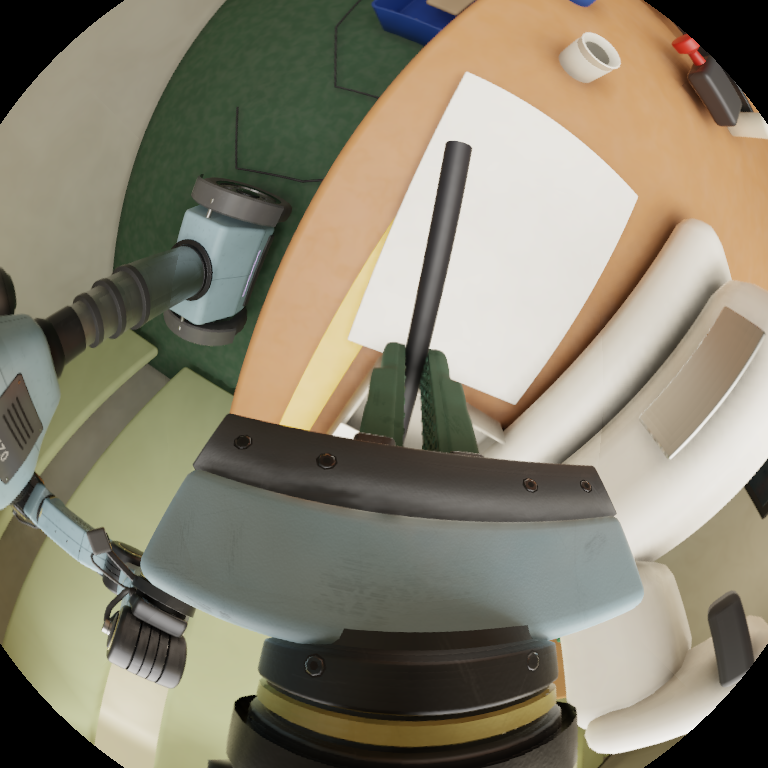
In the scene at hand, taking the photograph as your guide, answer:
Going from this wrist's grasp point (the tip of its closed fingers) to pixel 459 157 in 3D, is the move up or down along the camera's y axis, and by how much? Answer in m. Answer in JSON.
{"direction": "up", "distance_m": 0.083}

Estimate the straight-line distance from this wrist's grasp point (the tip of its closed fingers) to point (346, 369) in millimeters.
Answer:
229

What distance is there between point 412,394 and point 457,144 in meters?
0.126

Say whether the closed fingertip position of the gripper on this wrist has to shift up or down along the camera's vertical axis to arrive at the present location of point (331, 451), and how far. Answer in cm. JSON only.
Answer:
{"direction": "down", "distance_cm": 2.8}

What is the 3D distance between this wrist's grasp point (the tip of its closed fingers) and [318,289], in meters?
0.214

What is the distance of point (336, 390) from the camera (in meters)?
0.396

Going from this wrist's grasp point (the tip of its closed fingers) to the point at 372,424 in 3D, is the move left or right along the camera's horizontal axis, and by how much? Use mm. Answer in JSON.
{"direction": "left", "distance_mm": 19}

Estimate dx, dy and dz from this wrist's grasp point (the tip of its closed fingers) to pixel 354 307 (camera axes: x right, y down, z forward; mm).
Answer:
(-51, -79, 170)

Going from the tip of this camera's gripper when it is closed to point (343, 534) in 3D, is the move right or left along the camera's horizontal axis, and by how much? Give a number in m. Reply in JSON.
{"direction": "left", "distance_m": 0.023}

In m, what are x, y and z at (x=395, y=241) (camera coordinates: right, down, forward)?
(0.012, -0.152, 0.272)

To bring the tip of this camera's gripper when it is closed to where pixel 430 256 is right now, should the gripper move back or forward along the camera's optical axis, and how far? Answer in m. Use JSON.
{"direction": "back", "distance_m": 0.039}

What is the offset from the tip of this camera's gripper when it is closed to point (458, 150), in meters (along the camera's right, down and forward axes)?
(0.016, -0.086, -0.066)

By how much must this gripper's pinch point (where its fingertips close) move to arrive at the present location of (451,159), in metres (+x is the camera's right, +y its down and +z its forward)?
(0.013, -0.082, -0.063)

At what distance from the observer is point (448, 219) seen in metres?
0.102

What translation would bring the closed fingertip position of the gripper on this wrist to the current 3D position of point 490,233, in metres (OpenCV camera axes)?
(0.100, -0.151, 0.106)

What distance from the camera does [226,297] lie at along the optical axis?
79.8 cm

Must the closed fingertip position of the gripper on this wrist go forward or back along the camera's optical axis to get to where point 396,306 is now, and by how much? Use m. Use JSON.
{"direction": "forward", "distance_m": 0.162}

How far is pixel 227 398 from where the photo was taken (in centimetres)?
126.3
